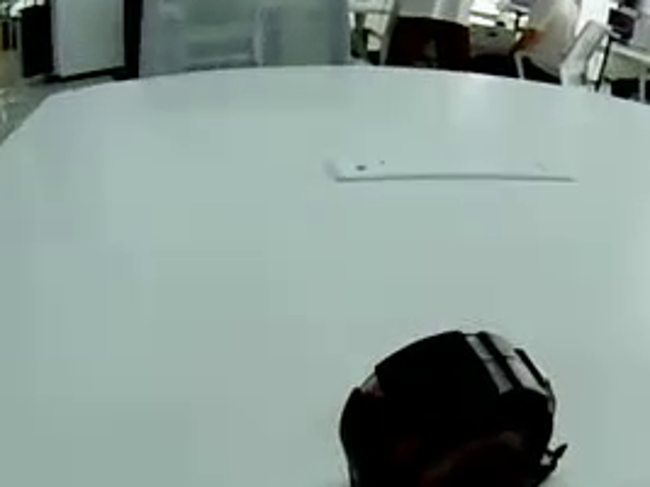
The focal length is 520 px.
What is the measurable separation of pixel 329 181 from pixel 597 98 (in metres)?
0.89

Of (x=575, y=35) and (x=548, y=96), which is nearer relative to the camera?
(x=548, y=96)

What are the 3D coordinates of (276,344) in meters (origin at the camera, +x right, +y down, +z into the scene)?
(-0.029, 0.057, 0.296)

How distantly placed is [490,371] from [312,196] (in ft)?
1.04

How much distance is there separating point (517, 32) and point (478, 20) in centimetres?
58.2

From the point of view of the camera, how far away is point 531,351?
0.29 metres

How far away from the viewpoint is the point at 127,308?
1.060ft

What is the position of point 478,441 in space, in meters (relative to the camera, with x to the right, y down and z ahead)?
(0.054, 0.071, 0.171)

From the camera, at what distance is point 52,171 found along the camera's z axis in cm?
52.9

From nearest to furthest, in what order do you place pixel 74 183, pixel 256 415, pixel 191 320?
pixel 256 415
pixel 191 320
pixel 74 183

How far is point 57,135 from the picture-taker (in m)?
0.64

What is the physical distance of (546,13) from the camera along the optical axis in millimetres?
3311

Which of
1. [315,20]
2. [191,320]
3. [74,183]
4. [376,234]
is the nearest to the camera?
[191,320]

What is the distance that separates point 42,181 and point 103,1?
18.393 ft

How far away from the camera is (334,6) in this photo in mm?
1104

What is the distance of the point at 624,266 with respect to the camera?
0.40 meters

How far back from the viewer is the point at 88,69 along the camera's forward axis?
518.9cm

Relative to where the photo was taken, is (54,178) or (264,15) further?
(264,15)

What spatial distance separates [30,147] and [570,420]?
68.5 cm

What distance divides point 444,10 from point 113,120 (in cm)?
305.4

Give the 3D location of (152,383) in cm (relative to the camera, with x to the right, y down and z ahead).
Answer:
(-9.7, 7.2, 26.8)

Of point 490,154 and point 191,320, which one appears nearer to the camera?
point 191,320

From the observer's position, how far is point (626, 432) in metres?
0.24
